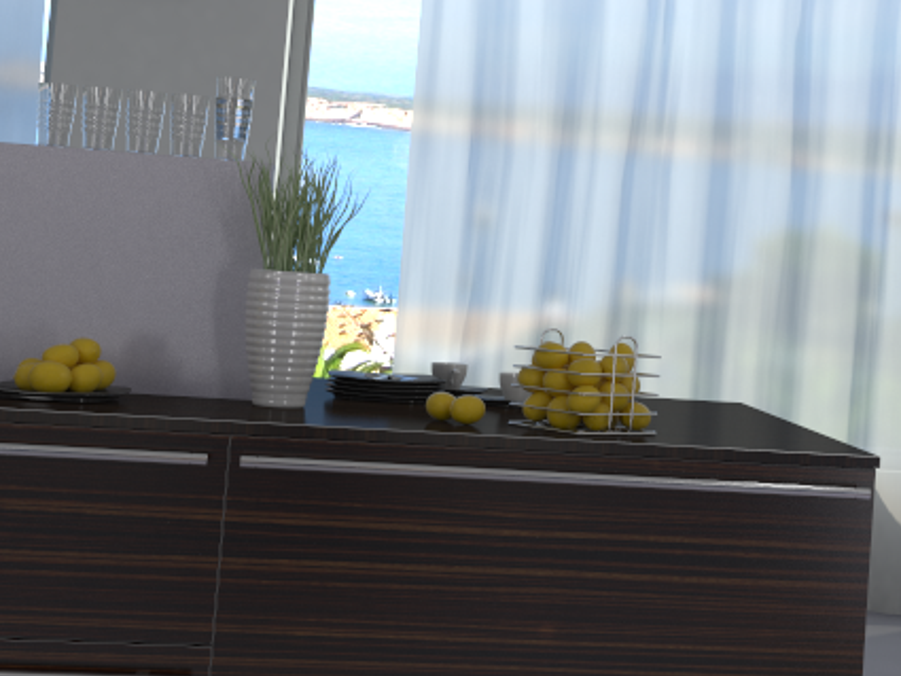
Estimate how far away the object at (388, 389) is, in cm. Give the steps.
Edge pixels: (328, 387), (433, 392)
Actual span ≈ 21.2 cm
Span in pixels = sqrt((433 - 328)^2 + (392 - 387)^2) = 105 px
Focal length ≈ 1880 px
Depth = focal length * actual span / span in pixels = 1880 * 21.2 / 105 = 379.6 cm
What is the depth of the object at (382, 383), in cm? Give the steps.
Edge pixels: (326, 381), (439, 384)
Actual span ≈ 23.0 cm
Span in pixels = sqrt((439 - 326)^2 + (384 - 381)^2) = 113 px
Depth = focal length * actual span / span in pixels = 1880 * 23.0 / 113 = 382.7 cm
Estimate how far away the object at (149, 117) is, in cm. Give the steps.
Edge pixels: (148, 90), (143, 153)
Actual span ≈ 11.9 cm
Span in pixels = sqrt((148 - 143)^2 + (153 - 90)^2) = 63 px
Depth = focal length * actual span / span in pixels = 1880 * 11.9 / 63 = 355.1 cm
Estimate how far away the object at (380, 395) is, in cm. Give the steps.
Edge pixels: (328, 392), (426, 398)
Actual span ≈ 19.8 cm
Span in pixels = sqrt((426 - 328)^2 + (398 - 392)^2) = 98 px
Depth = focal length * actual span / span in pixels = 1880 * 19.8 / 98 = 379.8 cm
